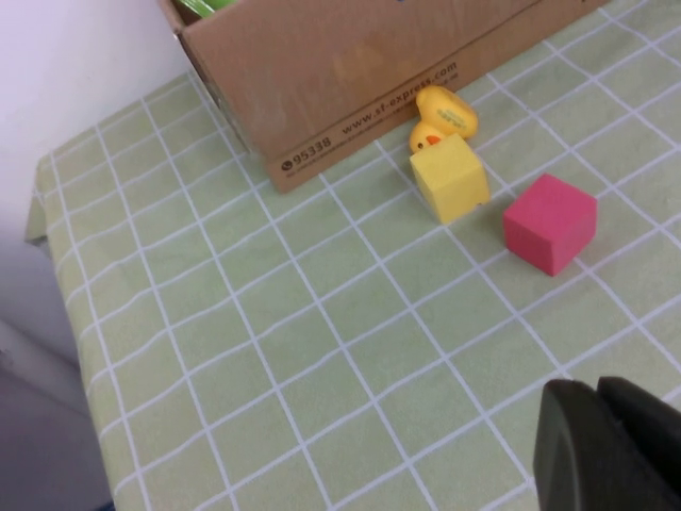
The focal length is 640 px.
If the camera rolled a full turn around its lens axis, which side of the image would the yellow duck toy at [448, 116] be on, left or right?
right
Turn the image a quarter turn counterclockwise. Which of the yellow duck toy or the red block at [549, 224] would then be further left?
the yellow duck toy
